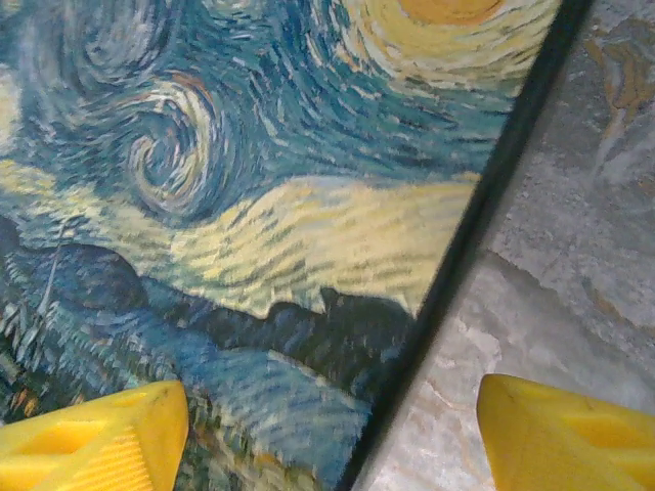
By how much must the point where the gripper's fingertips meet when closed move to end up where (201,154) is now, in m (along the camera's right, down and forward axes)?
(-0.032, -0.058, 0.004)

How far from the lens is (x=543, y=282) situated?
0.138 metres

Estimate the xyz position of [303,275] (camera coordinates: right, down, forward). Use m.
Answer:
(-0.005, 0.006, 0.083)

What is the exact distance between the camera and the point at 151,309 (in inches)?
3.93

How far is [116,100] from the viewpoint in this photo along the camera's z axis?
0.357 ft

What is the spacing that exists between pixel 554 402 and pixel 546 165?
0.303 ft

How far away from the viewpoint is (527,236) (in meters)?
0.141

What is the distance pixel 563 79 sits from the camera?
0.451ft

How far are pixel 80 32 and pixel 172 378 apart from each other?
0.102 metres

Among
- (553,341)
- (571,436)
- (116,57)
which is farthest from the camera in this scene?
(553,341)

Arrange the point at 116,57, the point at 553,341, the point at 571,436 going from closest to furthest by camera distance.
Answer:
the point at 571,436
the point at 116,57
the point at 553,341

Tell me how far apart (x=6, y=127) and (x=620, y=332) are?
8.26 inches

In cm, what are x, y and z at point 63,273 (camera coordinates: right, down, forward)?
(-7.6, 0.8, 11.4)

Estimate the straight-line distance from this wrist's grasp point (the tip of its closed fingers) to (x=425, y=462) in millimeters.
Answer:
85

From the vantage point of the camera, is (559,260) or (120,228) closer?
(120,228)

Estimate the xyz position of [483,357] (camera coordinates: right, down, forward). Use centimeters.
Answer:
(5.7, 4.1, 14.5)

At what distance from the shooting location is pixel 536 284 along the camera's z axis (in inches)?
5.47

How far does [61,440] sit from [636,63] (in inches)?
7.28

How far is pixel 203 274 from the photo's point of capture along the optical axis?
9.5 cm

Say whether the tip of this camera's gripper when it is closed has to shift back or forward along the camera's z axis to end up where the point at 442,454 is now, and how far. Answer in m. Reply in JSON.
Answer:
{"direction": "forward", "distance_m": 0.057}

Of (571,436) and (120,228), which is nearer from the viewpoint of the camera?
(571,436)

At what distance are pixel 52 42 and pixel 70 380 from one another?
10.0 centimetres

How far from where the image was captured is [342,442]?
0.078 m

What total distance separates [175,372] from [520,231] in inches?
4.73

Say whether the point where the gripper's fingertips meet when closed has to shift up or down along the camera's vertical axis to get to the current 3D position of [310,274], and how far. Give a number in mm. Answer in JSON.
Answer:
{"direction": "up", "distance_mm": 29}

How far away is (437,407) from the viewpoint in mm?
152

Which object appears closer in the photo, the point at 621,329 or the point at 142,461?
the point at 142,461
